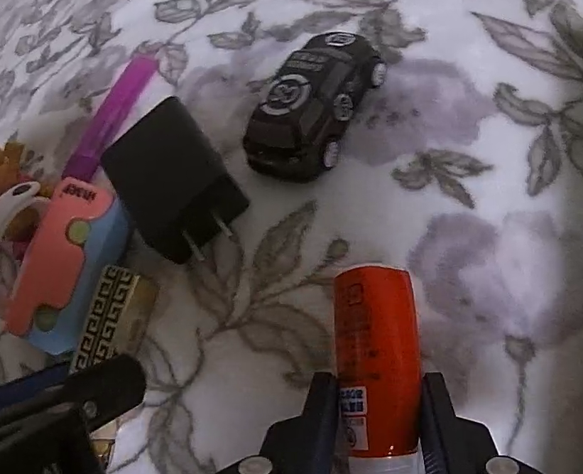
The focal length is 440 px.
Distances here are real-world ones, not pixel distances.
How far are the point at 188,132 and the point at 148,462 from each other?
0.12 metres

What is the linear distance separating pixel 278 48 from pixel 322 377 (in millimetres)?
156

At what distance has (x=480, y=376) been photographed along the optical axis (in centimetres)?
11.5

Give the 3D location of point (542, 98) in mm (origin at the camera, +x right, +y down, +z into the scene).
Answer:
(96, -57, 146)

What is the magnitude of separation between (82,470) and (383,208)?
0.12m

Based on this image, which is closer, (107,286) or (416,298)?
(416,298)

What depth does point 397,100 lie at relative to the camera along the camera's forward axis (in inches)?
6.47

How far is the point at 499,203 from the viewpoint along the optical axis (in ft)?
0.44

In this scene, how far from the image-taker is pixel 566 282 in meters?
0.12

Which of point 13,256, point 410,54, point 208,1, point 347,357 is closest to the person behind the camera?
point 347,357

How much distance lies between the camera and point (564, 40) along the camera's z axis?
0.15 m

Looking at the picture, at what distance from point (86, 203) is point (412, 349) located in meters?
0.14

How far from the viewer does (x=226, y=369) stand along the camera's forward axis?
0.464ft

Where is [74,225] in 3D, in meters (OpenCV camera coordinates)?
(-0.089, -0.006, 0.162)

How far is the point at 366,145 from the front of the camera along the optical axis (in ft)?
0.52

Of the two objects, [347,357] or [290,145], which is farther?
[290,145]

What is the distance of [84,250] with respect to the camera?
159mm

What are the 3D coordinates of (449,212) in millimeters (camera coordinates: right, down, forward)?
(52, -9, 139)

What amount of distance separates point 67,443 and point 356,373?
0.07m

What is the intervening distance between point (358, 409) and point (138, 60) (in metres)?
0.21

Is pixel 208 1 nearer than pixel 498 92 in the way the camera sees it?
No

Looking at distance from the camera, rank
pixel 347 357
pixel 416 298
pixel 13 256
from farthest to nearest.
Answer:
pixel 13 256, pixel 416 298, pixel 347 357

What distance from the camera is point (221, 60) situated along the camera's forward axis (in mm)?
208
